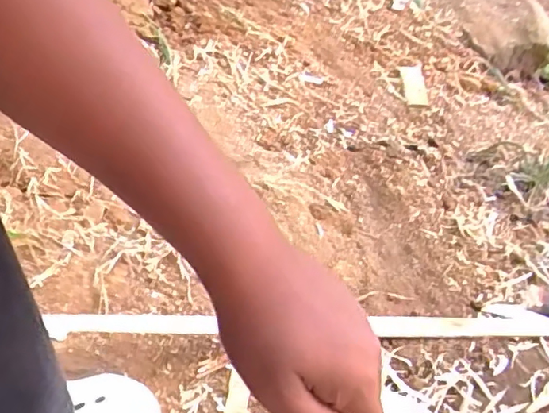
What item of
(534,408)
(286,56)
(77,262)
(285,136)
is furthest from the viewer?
(286,56)

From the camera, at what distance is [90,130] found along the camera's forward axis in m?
0.278

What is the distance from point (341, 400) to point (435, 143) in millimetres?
688

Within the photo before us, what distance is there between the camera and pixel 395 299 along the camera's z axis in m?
0.653

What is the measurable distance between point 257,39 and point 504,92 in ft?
1.641

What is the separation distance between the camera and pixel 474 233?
760 mm

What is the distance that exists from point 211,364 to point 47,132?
0.355m

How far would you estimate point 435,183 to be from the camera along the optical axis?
2.662 ft

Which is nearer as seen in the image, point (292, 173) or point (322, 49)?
point (292, 173)

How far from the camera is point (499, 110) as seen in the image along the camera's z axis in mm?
1040

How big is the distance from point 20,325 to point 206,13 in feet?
2.337

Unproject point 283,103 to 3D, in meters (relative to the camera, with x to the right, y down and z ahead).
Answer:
(0.014, -0.153, 0.840)

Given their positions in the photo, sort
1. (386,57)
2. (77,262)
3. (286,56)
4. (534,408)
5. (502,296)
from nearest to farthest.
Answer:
(534,408)
(77,262)
(502,296)
(286,56)
(386,57)

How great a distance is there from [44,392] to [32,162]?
1.334 feet

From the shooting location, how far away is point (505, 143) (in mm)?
929

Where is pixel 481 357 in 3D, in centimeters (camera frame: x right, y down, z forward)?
(22.3, 16.3, 60.6)

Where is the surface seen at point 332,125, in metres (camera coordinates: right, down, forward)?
(0.089, -0.124, 0.857)

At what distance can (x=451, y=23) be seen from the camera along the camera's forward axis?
1.142 m

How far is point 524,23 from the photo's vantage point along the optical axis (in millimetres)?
1150

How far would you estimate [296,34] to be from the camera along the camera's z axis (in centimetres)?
100.2

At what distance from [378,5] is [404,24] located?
0.280ft

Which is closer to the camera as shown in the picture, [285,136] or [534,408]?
[534,408]

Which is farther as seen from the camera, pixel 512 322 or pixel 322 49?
pixel 322 49
